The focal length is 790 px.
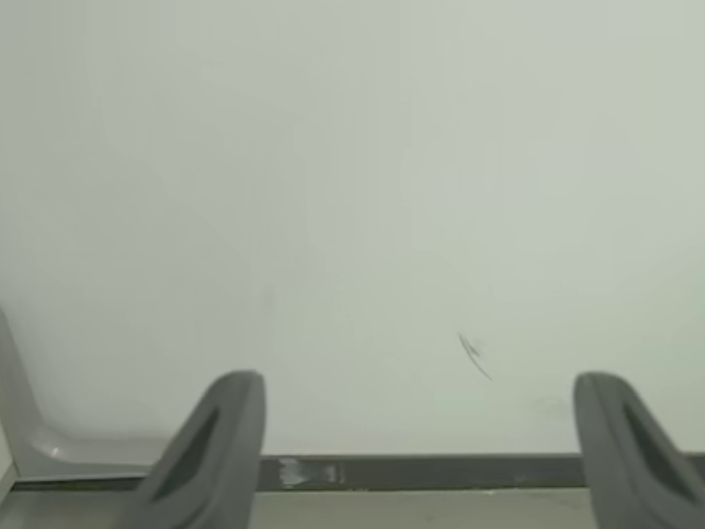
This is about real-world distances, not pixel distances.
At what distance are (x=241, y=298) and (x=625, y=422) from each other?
0.734 m

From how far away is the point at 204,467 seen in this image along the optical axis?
91mm

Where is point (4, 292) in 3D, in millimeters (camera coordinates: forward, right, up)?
(829, -353, -30)

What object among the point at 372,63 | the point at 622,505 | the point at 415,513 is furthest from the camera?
the point at 415,513

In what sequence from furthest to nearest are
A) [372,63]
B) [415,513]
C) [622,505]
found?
1. [415,513]
2. [372,63]
3. [622,505]

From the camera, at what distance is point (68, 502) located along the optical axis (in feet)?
2.889

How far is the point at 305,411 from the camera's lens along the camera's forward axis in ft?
2.804

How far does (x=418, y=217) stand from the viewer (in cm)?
76.0

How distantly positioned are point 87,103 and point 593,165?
471 mm

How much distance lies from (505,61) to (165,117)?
0.314m

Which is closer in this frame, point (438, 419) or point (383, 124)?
point (383, 124)

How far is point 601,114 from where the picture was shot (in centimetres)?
70.5

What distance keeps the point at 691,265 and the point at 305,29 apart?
43.0 cm

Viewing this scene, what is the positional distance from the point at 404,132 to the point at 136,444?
440mm

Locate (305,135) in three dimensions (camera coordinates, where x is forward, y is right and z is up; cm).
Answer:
(74.2, -4.2, 11.9)

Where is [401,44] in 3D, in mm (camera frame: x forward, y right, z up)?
(703, 45, 193)

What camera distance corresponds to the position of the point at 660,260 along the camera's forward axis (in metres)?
0.749

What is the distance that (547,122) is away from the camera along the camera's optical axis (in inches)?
28.05

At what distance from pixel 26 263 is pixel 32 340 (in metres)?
0.087

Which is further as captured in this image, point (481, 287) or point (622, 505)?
point (481, 287)

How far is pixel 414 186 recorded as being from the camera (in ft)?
2.455

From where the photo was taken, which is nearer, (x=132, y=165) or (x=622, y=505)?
(x=622, y=505)

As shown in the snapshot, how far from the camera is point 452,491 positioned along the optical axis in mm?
864
